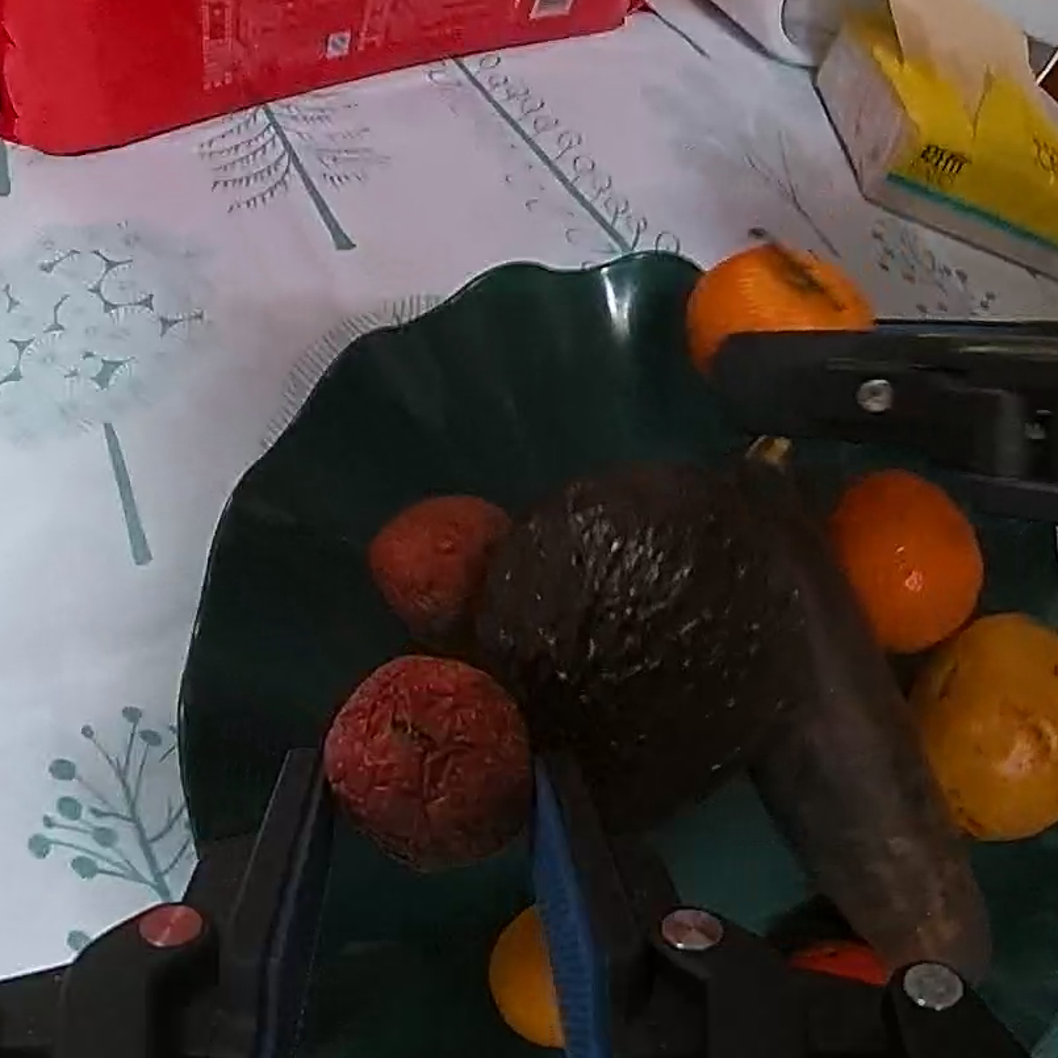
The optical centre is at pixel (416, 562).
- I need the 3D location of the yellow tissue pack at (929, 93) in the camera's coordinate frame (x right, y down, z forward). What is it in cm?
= (20.7, -19.3, 23.5)
